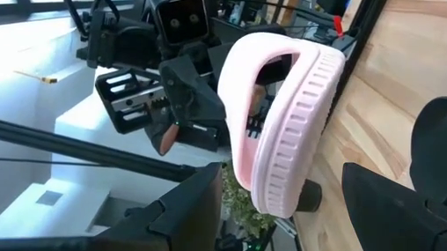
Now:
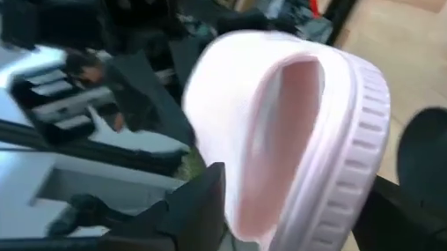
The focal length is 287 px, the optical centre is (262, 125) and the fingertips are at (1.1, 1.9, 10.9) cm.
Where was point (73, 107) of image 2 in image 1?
[136, 99]
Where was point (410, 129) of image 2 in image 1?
[420, 117]
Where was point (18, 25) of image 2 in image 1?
[100, 49]
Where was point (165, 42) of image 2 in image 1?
[206, 50]
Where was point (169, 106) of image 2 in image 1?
[206, 90]
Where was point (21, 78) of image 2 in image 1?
[102, 82]
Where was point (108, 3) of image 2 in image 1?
[164, 22]
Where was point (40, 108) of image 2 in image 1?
[114, 102]
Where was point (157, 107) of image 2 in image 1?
[196, 92]
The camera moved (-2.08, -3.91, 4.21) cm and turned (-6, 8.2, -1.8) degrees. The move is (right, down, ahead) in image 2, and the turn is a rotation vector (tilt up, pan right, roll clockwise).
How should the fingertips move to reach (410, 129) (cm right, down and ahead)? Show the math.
Match in image 1: (420, 117)
Lens distortion: small
Without the rotation = (420, 117) rotated by (6, -8.2, 1.8) degrees = (372, 92)
Parallax in x = 372 - 410 = -38 px
Pixels from centre = 372 - 262 = 110 px
Depth = (focal length * move right - pixels from centre * move ahead) / parallax = (287 * (-2.08) - 110 * 4.21) / (-38) = (-596.96 - 463.1) / (-38) = -1060.06 / (-38) = 27.9 cm
Right of the camera ~ 14.6 cm
Down from the camera ~ 0.3 cm
Offset = (right, down, depth) - fingertips = (14.6, 0.3, 27.9) - (1.1, 1.9, 10.9) = (13.5, -1.6, 17.0) cm
Would the fingertips close on that exact spot? no
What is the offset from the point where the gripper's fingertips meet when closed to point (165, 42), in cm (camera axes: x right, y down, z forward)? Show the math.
Match in image 1: (206, 50)
Lens distortion: small
Without the rotation = (206, 50) rotated by (6, -8.2, 1.8) degrees = (162, 11)
Parallax in y = 11 - 42 = -31 px
Pixels from centre = 11 - 125 = -114 px
Depth = (focal length * move down - pixels from centre * move ahead) / parallax = (287 * (-3.91) - (-114) * 4.21) / (-31) = (-1122.17 - (-479.94)) / (-31) = -642.23 / (-31) = 20.7 cm
Right of the camera = (x - centre x) * depth / focal length = (165 - 262) * 20.7 / 287 = -7.0 cm
Down from the camera = (y - centre y) * depth / focal length = (42 - 125) * 20.7 / 287 = -6.0 cm
Offset = (right, down, depth) - fingertips = (-7.0, -6.0, 20.7) - (1.1, 1.9, 10.9) = (-8.1, -7.9, 9.8) cm
Would the fingertips close on that exact spot? no
